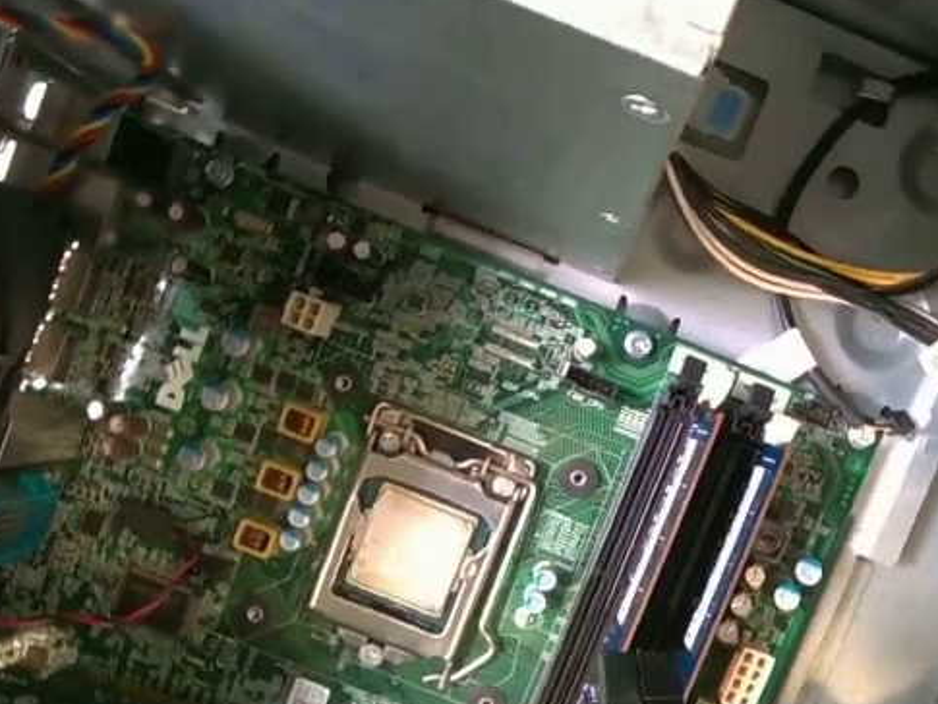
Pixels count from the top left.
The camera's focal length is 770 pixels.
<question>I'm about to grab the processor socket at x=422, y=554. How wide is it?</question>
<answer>Looks like 5.1 cm.</answer>
